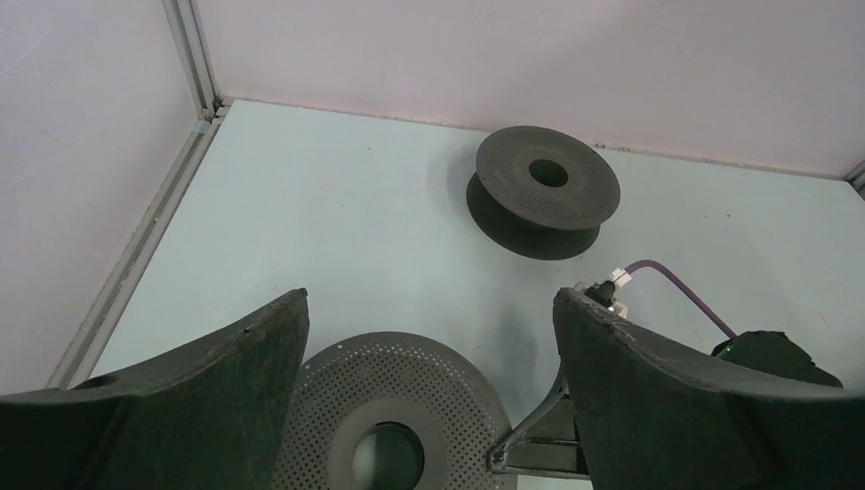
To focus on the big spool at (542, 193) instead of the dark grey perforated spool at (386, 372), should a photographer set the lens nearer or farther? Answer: Farther.
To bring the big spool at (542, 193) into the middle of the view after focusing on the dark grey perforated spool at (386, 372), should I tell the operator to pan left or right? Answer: Right.
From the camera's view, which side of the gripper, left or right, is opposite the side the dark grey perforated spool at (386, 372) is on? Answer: Right.
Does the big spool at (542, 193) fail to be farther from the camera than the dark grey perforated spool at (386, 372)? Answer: No.
